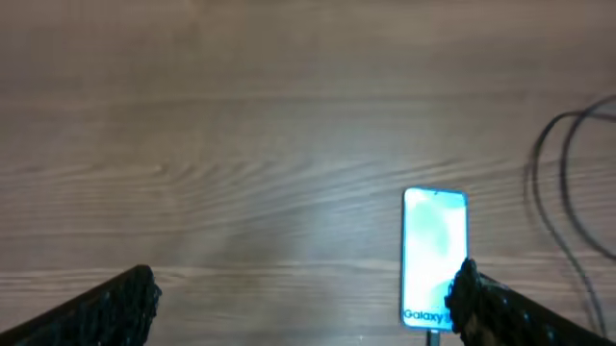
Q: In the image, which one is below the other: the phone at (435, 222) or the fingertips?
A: The fingertips appear below the phone at (435, 222) in the image.
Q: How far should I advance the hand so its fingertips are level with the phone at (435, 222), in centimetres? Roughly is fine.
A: Looking down the gripper's axis, the fingertips are behind the phone at (435, 222) by 24 centimetres.
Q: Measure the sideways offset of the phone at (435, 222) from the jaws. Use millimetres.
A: Laterally, the phone at (435, 222) lies away from the gripper tips by 151 millimetres right.
